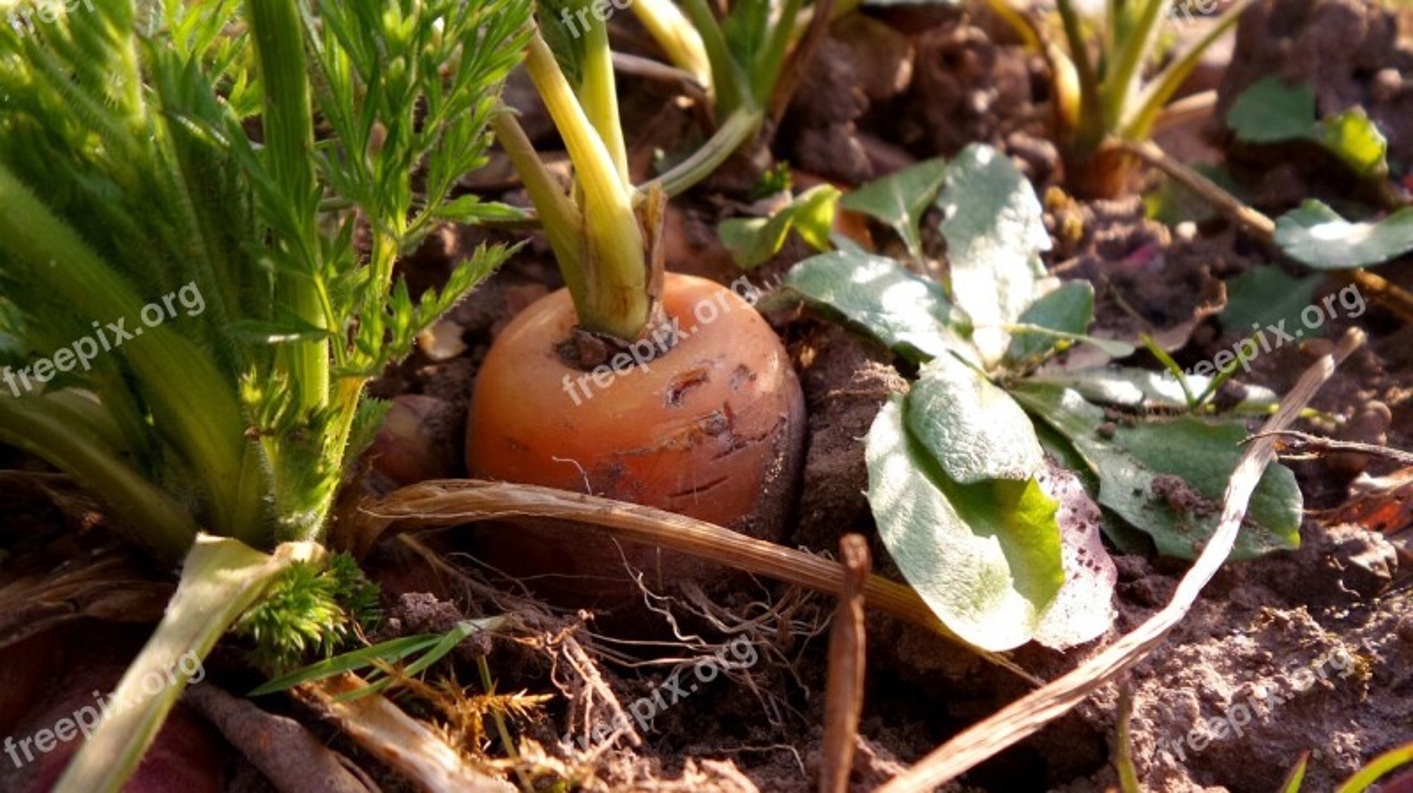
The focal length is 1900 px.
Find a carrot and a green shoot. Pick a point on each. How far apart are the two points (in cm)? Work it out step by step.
Carrot: pixel (626, 364), depth ≈ 23.2 cm
Green shoot: pixel (384, 657), depth ≈ 20.3 cm
Offset in the image plane ≈ 4.0 cm
Depth offset = 23.2 - 20.3 = 2.9 cm
Total distance = sqrt(offset in the image plane^2 + depth offset^2) = sqrt(4.0^2 + 2.9^2) = 4.9 cm
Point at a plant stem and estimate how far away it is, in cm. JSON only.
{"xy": [599, 212], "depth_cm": 22.8}
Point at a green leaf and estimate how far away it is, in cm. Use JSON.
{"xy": [1171, 475], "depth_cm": 23.3}
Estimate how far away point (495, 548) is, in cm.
23.5
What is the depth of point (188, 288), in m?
0.20
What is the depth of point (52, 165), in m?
0.19
